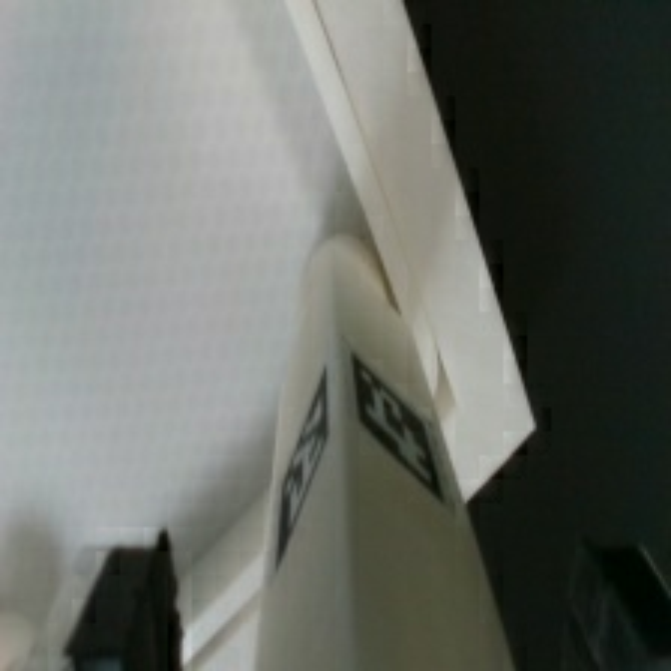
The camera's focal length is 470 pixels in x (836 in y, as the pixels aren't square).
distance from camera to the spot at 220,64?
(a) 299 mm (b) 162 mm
(b) 162 mm
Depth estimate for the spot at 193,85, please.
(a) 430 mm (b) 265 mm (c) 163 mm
(c) 163 mm
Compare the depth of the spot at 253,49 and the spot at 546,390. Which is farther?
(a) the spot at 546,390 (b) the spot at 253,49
(a) the spot at 546,390
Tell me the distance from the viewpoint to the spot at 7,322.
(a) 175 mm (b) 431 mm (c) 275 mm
(a) 175 mm
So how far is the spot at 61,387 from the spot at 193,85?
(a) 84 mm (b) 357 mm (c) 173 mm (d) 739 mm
(a) 84 mm
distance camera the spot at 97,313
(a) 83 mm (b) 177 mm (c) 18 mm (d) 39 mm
(b) 177 mm
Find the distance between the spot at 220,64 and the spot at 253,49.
12 mm
